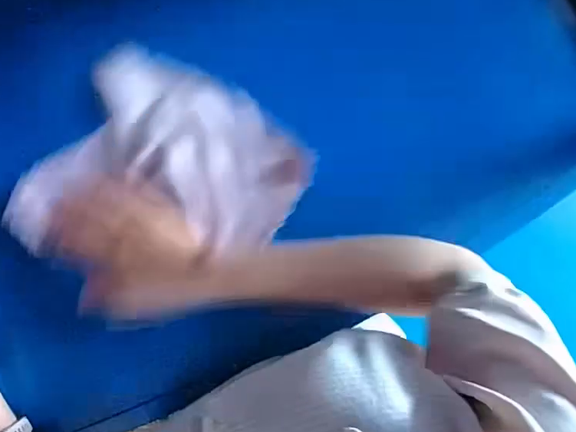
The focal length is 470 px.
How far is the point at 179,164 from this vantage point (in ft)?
1.359

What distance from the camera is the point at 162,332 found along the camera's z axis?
1.253ft

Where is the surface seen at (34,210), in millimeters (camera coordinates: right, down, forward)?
(-237, -10, 402)

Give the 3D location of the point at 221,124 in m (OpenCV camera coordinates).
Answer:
(-0.059, -0.086, 0.437)

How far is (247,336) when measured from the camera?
39.5cm

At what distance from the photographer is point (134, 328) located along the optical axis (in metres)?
0.381

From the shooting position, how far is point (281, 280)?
1.239 feet

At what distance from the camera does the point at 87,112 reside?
1.399ft

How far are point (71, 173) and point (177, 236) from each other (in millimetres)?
127

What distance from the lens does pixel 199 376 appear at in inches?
15.71

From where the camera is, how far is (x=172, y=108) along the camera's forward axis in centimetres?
43.2

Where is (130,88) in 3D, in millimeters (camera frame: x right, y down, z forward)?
(-146, -128, 434)

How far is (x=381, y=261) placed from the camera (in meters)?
0.375
